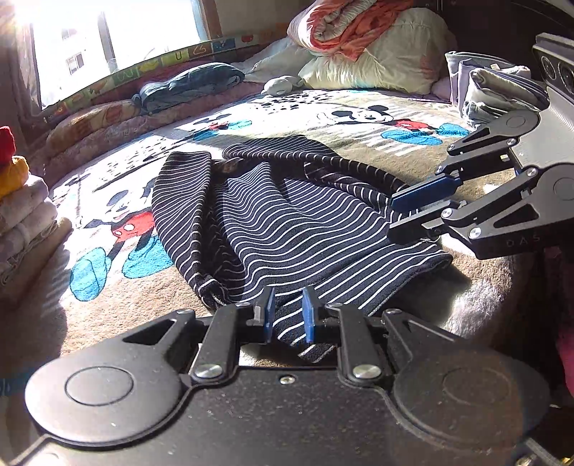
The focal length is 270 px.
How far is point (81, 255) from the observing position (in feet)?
1.105

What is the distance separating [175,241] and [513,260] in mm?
352

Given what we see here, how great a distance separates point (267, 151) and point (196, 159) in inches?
5.12

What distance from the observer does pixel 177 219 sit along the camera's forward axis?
0.960ft

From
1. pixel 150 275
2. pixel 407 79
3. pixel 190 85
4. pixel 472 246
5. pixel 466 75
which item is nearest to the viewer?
pixel 472 246

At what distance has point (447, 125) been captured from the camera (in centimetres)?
51.0

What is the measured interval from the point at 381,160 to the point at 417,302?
0.889 ft

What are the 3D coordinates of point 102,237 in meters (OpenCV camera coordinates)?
(-0.307, 0.011, 0.366)

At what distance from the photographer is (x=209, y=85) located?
121.4cm

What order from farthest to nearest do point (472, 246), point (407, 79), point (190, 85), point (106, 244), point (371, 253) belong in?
point (190, 85) > point (407, 79) > point (106, 244) > point (371, 253) > point (472, 246)

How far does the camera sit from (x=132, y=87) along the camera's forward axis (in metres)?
1.309

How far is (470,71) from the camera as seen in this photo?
434 mm

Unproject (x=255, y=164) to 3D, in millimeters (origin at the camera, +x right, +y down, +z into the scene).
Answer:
(-51, -107, 419)

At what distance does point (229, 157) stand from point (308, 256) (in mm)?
282

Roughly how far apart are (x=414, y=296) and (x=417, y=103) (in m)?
0.737

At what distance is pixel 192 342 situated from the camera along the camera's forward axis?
0.263 feet

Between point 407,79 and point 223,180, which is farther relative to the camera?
point 407,79

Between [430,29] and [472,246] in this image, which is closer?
[472,246]

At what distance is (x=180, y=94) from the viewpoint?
1158 millimetres

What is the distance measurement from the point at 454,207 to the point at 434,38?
39.50 inches

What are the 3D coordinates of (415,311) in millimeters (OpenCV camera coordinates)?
(105, 67, 195)

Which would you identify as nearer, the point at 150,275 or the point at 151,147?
the point at 150,275

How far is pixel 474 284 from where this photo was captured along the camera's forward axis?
19.4cm
